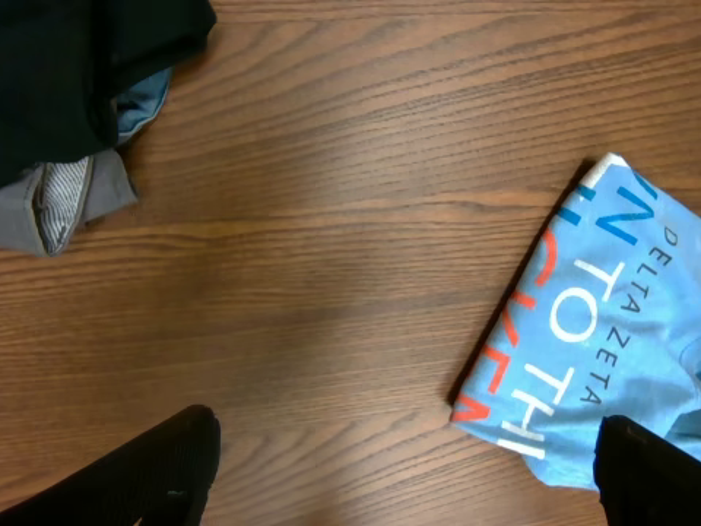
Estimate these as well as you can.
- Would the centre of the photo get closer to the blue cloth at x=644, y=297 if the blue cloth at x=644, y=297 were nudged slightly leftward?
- Yes.
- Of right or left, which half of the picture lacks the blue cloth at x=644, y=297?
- Left.
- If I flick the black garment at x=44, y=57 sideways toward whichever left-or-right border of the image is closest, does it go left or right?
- Left.
